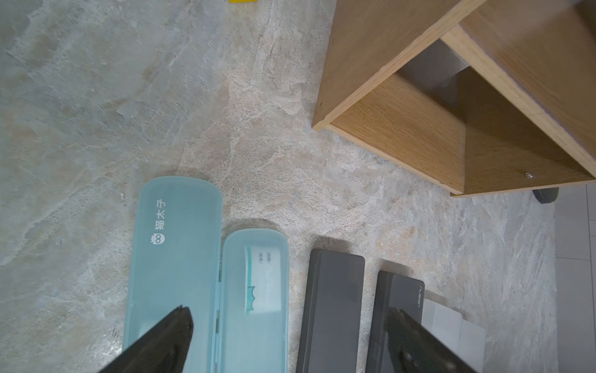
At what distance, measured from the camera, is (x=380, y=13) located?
212 millimetres

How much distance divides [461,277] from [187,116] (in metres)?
0.504

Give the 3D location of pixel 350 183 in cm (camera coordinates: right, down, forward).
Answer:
(7.5, -0.3, 30.8)

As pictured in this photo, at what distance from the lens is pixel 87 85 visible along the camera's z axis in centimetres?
19.0

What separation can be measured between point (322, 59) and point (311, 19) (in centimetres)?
5.6

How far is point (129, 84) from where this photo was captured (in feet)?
0.671

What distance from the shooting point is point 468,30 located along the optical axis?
0.483 feet

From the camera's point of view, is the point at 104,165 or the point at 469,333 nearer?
the point at 104,165

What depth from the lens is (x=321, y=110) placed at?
10.86 inches

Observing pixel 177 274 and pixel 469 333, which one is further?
pixel 469 333

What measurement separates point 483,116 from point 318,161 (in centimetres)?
31.9

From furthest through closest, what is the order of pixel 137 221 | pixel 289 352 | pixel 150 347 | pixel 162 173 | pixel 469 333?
pixel 469 333 → pixel 289 352 → pixel 162 173 → pixel 137 221 → pixel 150 347

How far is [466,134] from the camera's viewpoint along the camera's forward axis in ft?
1.316

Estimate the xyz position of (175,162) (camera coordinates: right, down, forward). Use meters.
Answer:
(-0.126, -0.023, 0.213)

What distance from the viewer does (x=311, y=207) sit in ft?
0.901

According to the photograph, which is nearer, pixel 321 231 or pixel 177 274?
pixel 177 274

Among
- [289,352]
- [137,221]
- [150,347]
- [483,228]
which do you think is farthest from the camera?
[483,228]

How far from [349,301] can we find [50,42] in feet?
1.255

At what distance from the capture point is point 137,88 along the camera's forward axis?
0.207 metres

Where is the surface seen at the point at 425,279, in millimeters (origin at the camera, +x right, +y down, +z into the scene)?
(210, 144, 350)

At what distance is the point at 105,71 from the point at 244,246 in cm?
20.7

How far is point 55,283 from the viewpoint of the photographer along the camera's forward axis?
162 millimetres

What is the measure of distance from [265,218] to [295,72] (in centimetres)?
18.8
